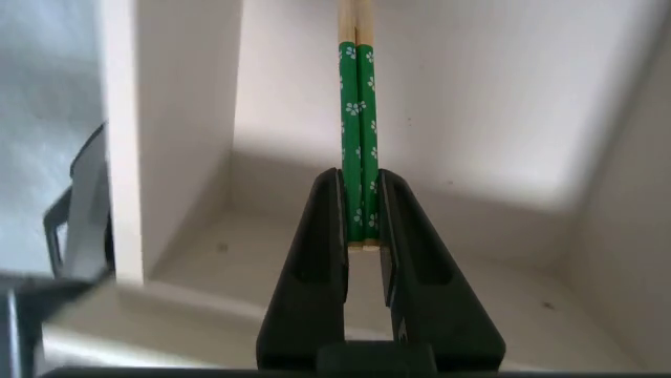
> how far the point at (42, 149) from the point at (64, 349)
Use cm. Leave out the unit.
76.3
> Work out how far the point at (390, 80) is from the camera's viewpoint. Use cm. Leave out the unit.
29.8
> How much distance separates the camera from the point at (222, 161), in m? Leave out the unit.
0.302
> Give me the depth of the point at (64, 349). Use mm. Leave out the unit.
187
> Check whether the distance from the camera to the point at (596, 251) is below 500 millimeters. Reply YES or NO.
YES.
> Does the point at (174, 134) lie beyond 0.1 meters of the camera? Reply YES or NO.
YES.
